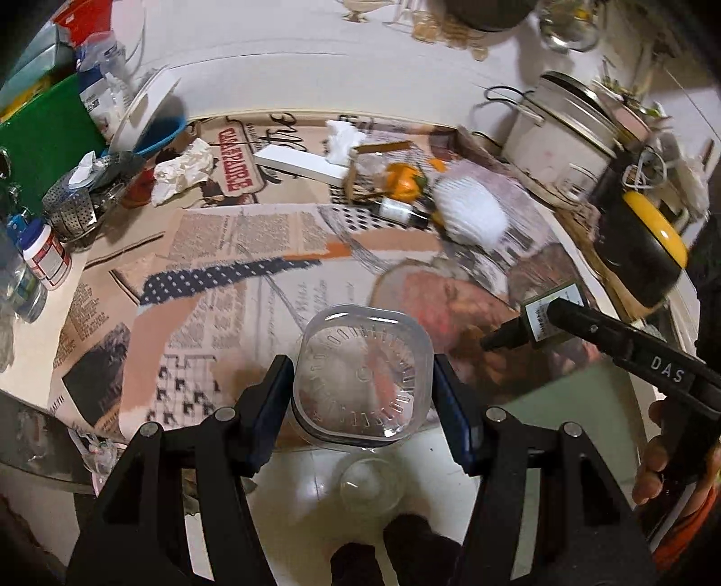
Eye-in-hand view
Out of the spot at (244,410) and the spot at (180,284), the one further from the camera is the spot at (180,284).
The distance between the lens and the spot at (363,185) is 38.0 cm.
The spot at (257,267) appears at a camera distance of 26.3 cm.
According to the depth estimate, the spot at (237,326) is 22.3 cm from the camera.
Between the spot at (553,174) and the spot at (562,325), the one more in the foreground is the spot at (562,325).
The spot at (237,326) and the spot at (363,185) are 26.5 cm apart.
